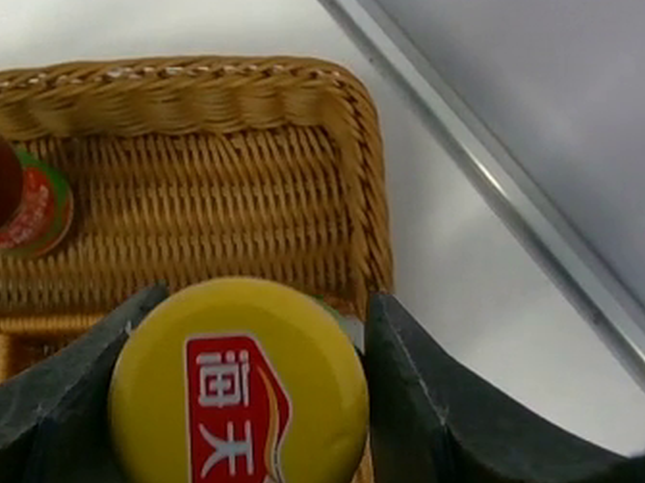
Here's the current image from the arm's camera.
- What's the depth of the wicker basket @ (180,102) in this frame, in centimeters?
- Around 39.3 centimeters.
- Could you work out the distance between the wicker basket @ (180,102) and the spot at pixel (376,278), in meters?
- 0.138 meters or so.
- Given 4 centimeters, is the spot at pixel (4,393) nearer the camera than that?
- No.
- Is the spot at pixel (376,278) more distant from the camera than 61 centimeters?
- No.
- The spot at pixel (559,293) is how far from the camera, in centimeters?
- I'd say 41.9 centimeters.
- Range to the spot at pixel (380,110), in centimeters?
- It's roughly 44.0 centimeters from the lens.
